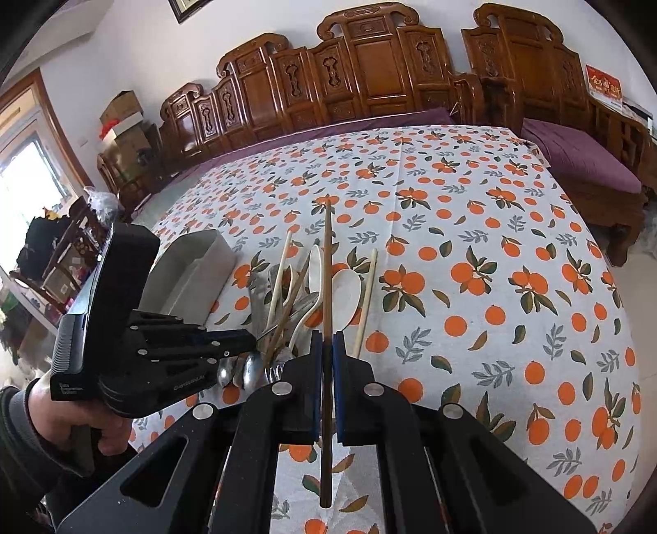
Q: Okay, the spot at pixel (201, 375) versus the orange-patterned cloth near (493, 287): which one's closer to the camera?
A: the spot at pixel (201, 375)
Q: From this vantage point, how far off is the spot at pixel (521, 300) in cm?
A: 19.2 centimetres
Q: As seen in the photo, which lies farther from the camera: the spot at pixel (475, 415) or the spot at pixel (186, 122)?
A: the spot at pixel (186, 122)
